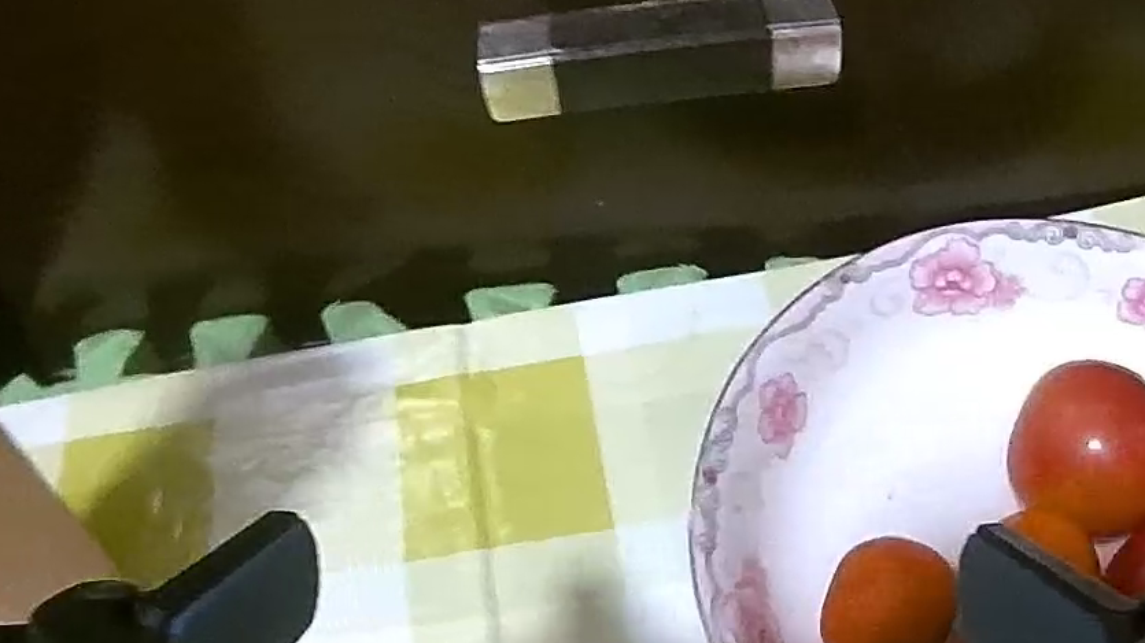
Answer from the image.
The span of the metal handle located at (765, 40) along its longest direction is 0.089m.
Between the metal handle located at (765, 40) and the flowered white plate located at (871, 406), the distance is 0.097m.
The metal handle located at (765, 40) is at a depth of 0.245m.
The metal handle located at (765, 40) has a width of 0.026m.
